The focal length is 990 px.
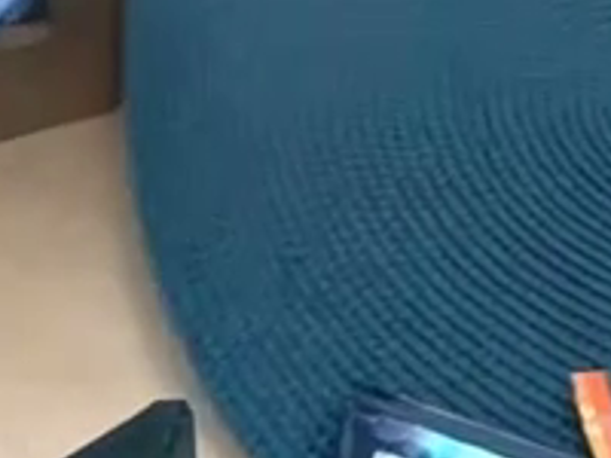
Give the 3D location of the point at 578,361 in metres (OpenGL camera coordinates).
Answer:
(0.075, -0.036, -0.265)

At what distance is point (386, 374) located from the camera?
25.4 cm

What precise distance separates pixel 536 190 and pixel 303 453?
0.117 metres

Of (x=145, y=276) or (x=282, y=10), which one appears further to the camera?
(x=282, y=10)

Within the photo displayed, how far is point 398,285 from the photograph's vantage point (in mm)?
272

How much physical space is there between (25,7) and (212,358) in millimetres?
106

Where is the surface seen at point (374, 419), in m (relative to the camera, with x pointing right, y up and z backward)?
(0.017, -0.047, -0.240)

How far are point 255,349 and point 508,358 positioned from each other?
69 mm

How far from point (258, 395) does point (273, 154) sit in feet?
0.264

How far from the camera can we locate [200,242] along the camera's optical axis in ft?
0.890

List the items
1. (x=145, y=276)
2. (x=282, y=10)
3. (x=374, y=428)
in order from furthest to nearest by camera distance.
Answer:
(x=282, y=10) > (x=145, y=276) > (x=374, y=428)

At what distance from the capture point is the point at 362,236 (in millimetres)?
281

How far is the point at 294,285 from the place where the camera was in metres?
0.267

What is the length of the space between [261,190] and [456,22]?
0.347ft

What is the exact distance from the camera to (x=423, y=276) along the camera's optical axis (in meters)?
0.276

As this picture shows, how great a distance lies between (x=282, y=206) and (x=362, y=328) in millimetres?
44

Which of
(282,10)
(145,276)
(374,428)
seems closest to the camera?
(374,428)

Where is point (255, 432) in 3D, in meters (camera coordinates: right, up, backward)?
(-0.012, -0.049, -0.238)

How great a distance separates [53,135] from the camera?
290 millimetres

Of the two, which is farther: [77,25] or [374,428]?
[77,25]

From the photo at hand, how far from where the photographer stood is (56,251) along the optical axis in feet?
0.871

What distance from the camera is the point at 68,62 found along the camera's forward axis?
0.279 meters
